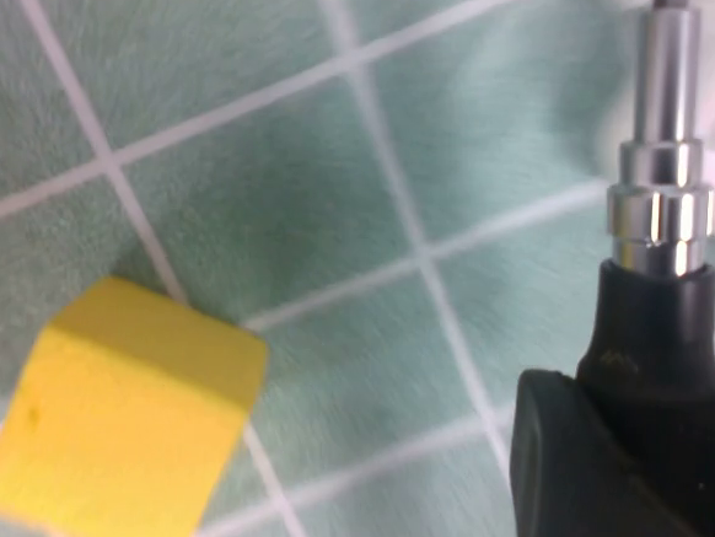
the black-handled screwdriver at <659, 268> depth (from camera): 10.1 centimeters.
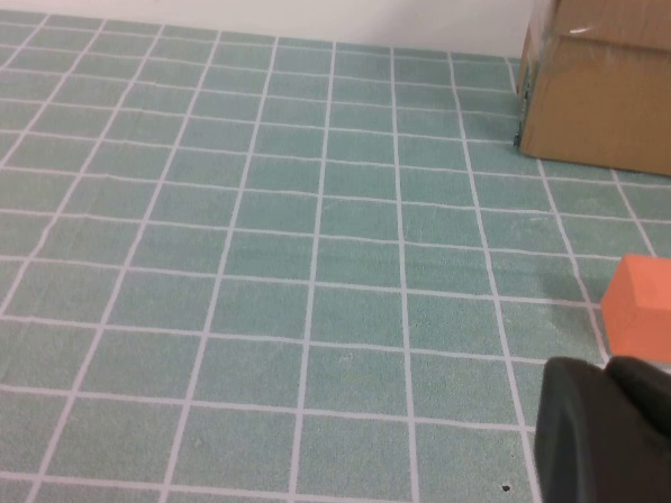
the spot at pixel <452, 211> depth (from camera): 42.2 centimeters.
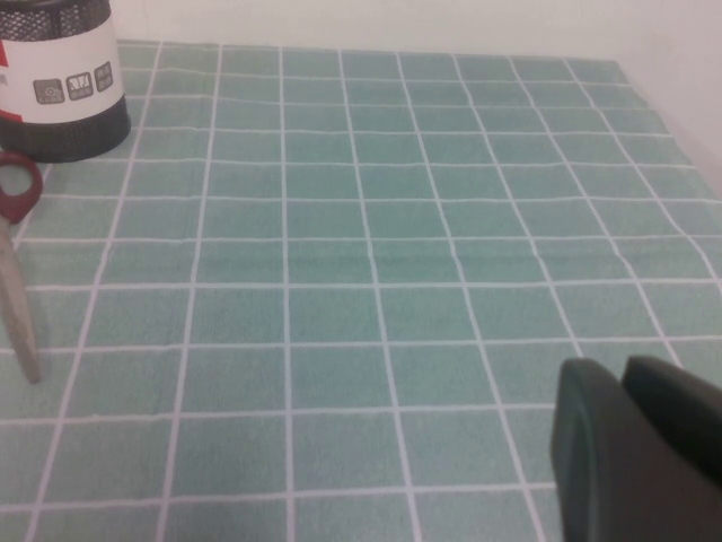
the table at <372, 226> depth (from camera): 40.5 centimeters.
